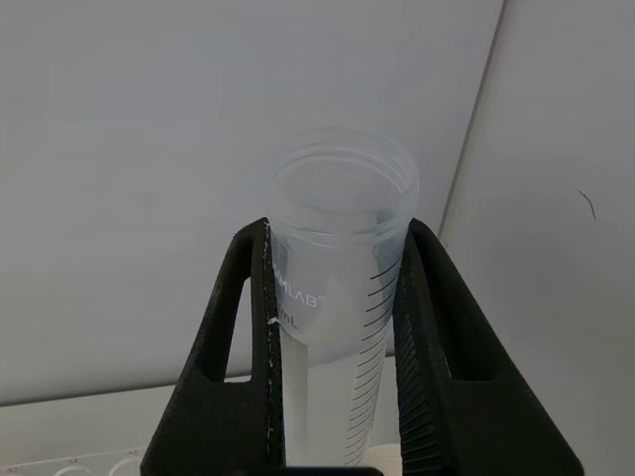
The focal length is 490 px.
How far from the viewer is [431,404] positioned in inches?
4.15

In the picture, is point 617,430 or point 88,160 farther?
point 88,160

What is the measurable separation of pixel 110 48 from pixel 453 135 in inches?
9.14

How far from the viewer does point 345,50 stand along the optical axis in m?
0.30

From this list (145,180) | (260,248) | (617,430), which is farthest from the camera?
(145,180)

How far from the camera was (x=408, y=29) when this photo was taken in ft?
0.98

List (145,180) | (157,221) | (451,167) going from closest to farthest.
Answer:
(145,180), (157,221), (451,167)

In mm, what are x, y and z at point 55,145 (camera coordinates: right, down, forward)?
(-158, -56, 285)

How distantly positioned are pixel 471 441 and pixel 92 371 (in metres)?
0.39

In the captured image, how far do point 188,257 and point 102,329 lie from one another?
99 mm

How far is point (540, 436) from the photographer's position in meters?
0.10

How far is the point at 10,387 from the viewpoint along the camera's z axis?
0.40 meters

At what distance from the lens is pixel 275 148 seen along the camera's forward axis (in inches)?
12.79

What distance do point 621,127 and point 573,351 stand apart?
0.12 m

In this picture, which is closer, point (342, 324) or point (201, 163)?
point (342, 324)

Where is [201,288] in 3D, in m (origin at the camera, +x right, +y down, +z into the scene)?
(-0.093, 0.040, 0.382)

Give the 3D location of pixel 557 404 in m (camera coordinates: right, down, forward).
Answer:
(0.145, 0.101, 0.299)

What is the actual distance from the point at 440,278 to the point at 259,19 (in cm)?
20.0

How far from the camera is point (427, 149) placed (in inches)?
14.06

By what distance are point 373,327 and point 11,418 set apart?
0.37m

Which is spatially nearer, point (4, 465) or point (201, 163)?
point (201, 163)

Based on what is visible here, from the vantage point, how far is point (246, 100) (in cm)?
29.9

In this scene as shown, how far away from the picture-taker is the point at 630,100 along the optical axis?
233mm
